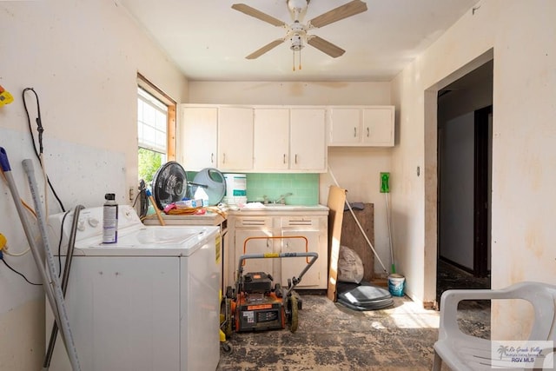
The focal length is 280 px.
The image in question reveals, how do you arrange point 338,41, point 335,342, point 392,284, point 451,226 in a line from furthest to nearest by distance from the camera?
point 451,226
point 392,284
point 338,41
point 335,342

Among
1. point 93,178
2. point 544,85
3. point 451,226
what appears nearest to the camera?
point 544,85

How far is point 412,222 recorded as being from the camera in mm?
2959

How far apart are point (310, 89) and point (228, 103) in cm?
107

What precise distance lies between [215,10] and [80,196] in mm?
1601

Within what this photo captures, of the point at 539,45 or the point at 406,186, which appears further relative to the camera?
the point at 406,186

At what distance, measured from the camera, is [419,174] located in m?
2.80

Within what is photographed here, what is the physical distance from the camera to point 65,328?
114cm

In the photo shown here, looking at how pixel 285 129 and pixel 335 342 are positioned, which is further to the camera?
pixel 285 129

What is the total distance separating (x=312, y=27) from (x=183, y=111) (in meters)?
1.95

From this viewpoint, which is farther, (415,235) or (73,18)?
(415,235)

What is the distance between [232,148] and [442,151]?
10.8 ft

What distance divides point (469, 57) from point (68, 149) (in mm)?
2733

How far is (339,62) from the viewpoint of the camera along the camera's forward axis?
2.96 metres

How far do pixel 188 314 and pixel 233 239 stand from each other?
5.84ft

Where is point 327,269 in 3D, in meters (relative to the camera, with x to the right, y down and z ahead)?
(0.54, 0.92, 3.03)

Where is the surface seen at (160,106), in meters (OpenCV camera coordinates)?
(-1.28, -0.86, 3.00)

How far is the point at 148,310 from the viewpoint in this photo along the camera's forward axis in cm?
121

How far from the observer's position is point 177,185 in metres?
2.55

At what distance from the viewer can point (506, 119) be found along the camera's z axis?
5.49 ft

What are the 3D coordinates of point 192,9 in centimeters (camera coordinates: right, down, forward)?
(-63, -131, 205)

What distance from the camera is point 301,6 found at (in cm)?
186

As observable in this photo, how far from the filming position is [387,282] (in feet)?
11.1
